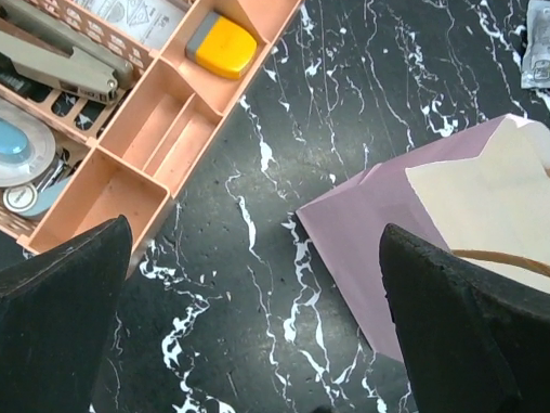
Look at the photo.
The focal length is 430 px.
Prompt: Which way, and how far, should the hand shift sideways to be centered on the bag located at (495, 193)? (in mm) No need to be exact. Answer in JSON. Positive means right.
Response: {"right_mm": 119}

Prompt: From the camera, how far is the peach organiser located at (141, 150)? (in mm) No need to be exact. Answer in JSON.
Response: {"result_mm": 376}

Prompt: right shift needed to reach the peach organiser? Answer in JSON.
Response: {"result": false}

